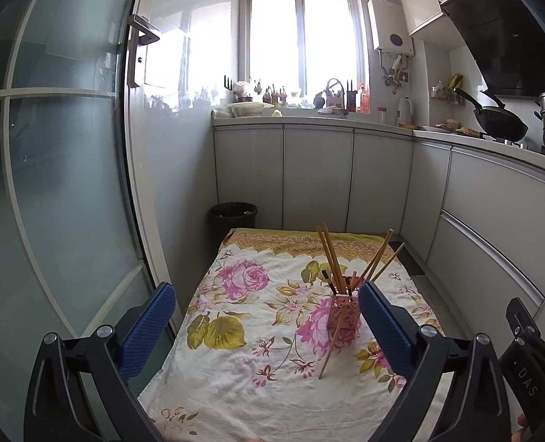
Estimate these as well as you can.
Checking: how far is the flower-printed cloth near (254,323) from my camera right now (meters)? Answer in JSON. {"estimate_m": 0.461}
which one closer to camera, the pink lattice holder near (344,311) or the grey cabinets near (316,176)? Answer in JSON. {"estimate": "pink lattice holder"}
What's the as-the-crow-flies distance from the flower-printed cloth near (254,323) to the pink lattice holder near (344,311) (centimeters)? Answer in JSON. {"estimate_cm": 19.6}
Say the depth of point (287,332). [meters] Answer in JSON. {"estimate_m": 0.439}
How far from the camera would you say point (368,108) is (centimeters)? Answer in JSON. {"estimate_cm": 154.3}
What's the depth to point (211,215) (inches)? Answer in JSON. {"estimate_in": 43.8}
